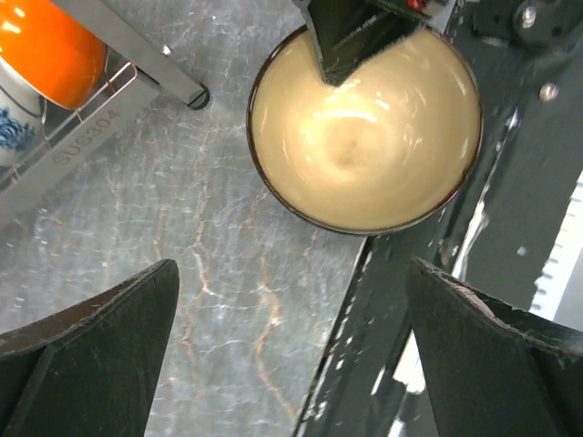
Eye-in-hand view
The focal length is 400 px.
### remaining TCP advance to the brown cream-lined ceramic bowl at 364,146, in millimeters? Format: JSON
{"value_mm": 131}

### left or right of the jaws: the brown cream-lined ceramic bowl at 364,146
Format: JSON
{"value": "right"}

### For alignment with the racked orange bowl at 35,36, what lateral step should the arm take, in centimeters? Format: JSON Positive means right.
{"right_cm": -16}

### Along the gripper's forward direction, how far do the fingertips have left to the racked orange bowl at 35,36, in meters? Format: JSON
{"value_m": 0.17}

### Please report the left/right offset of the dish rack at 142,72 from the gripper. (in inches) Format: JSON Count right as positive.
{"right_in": -4}

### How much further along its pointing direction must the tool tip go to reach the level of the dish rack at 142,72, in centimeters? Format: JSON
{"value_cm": 18}

